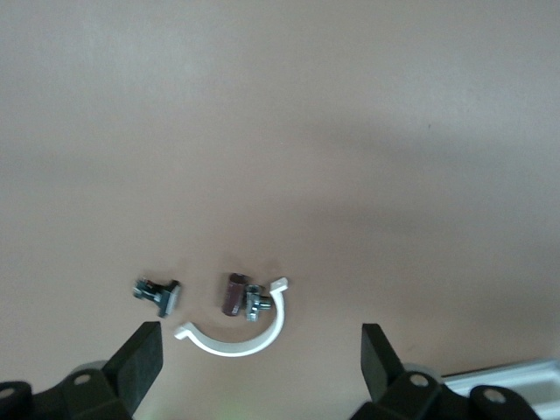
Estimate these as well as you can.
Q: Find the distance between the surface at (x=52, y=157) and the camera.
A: 17.7 inches
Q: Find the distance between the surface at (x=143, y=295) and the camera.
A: 20.1 inches
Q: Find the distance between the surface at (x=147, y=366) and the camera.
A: 5.3 inches
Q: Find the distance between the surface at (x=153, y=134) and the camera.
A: 17.6 inches
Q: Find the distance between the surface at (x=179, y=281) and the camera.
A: 20.7 inches
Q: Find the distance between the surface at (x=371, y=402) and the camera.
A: 3.5 inches
